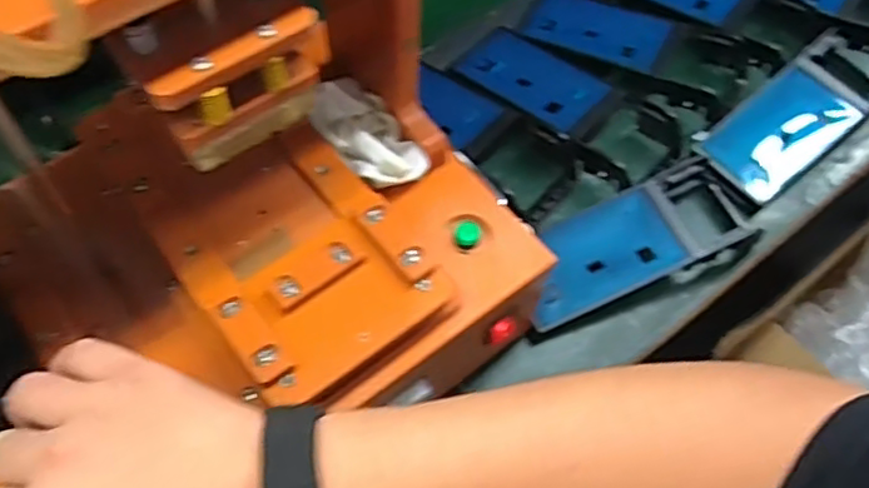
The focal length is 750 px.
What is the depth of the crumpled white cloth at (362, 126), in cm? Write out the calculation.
Edge pixels: (322, 82), (411, 182)
Actual size ≈ 8.7 cm
Size in pixels = √((411 − 322)² + (182 − 82)²) = 134 px
Distance = focal length × actual size / size in pixels = 750 × 8.7 / 134 = 48.7 cm
